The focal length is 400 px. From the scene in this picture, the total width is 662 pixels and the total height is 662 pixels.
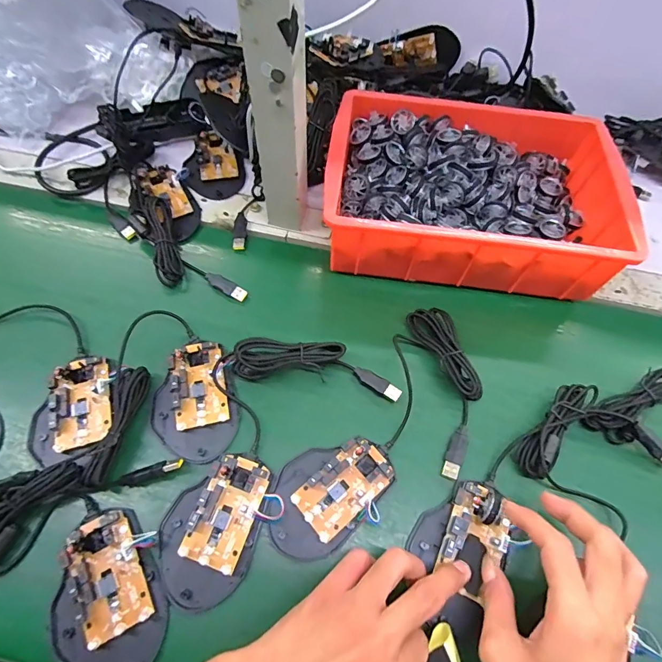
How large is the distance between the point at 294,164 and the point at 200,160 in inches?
6.81

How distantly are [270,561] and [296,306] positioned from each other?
23.6 centimetres

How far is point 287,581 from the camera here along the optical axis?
11.92 inches

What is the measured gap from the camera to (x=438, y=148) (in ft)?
1.43

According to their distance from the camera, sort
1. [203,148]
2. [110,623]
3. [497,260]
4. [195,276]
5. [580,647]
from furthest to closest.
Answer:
[203,148]
[195,276]
[497,260]
[110,623]
[580,647]

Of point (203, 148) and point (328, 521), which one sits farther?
point (203, 148)

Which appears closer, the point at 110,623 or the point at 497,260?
the point at 110,623

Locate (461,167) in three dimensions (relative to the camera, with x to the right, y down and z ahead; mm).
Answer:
(138, -174, 427)

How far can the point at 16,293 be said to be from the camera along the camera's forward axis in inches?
15.75

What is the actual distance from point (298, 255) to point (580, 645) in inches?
15.36

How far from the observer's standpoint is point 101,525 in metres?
0.30

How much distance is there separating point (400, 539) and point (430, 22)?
0.58 metres

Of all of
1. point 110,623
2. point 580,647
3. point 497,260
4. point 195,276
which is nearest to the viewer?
point 580,647

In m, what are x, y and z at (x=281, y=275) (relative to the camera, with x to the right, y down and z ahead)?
(-0.054, -0.061, 0.440)

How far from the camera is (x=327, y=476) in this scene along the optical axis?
0.33m

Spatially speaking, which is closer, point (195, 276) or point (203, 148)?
point (195, 276)

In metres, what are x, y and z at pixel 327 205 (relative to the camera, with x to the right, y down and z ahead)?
(-0.003, -0.114, 0.365)

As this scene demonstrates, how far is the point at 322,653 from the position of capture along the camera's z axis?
0.767 ft

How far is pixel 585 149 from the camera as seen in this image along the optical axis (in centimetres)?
45.5

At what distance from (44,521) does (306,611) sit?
21.7cm

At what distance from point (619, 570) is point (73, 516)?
39.1 cm

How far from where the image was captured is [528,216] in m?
0.42

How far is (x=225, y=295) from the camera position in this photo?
41.3cm
